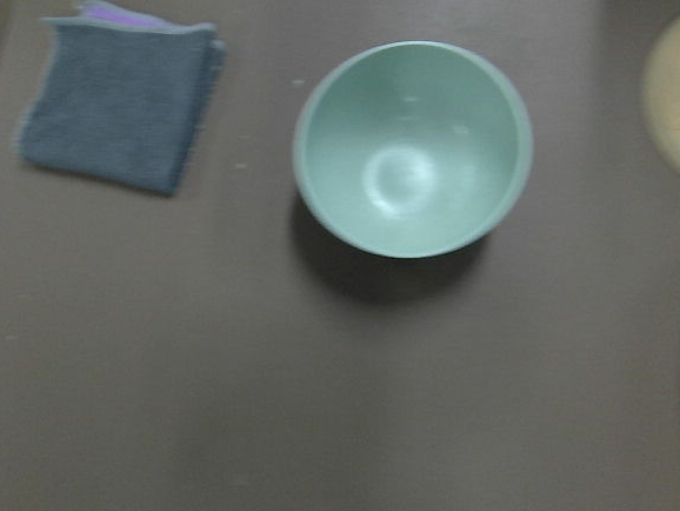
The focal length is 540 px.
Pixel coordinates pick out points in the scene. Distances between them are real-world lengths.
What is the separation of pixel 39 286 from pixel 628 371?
15.49 inches

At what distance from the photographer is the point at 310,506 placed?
1.110 ft

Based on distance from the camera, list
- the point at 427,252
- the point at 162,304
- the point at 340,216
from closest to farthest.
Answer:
the point at 427,252
the point at 340,216
the point at 162,304

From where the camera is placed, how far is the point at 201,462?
0.35m

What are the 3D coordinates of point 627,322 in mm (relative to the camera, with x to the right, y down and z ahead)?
(181, 42, 345)

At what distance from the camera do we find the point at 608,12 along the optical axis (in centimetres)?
38.2

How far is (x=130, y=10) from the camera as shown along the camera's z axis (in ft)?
1.35

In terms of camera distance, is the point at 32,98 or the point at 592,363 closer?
the point at 592,363

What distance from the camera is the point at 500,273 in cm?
35.6

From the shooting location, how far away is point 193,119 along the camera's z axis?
0.39 meters

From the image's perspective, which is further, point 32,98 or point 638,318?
point 32,98

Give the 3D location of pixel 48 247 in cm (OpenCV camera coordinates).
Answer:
(-20.5, -0.5, 38.1)

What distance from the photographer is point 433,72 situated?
1.153ft

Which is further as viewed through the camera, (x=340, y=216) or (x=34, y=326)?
(x=34, y=326)

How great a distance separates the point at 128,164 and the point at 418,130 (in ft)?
0.67

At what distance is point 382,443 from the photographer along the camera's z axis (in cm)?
34.2

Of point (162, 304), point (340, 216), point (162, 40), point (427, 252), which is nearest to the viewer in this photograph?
point (427, 252)

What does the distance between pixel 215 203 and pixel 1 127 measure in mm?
176

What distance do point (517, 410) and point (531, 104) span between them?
8.03 inches

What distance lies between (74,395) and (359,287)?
0.20 m

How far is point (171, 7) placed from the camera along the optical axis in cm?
40.8

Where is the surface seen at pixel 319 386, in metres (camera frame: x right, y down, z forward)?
(-0.013, 0.085, 0.351)

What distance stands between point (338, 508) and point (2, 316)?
262 mm
